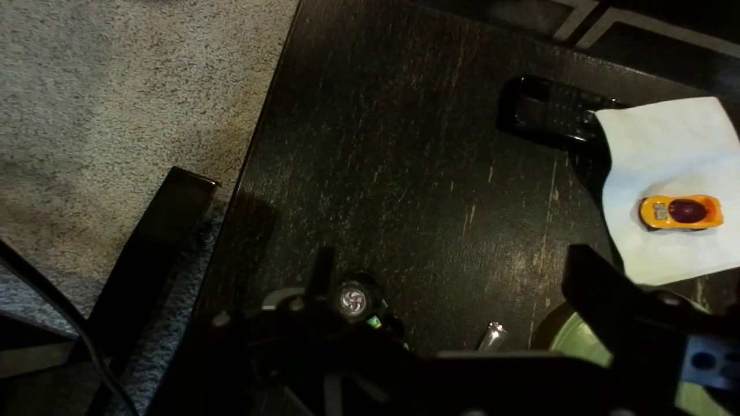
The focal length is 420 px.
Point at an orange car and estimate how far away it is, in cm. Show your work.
Position in the image: (669, 212)
Edges: (680, 197), (681, 229)
Apparent span = sqrt((681 - 680)**2 + (229 - 197)**2) = 32 px
True span ~ 2.7 cm
Depth = focal length * true span / apparent span = 420 * 2.7 / 32 = 35.4 cm
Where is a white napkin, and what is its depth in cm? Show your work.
Position in the image: (672, 137)
Edges: (665, 102), (679, 280)
Apparent span = sqrt((679 - 665)**2 + (280 - 102)**2) = 179 px
True span ~ 16.1 cm
Depth = focal length * true span / apparent span = 420 * 16.1 / 179 = 37.8 cm
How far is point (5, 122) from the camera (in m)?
0.718
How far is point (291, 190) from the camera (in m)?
0.349
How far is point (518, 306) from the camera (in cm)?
35.3
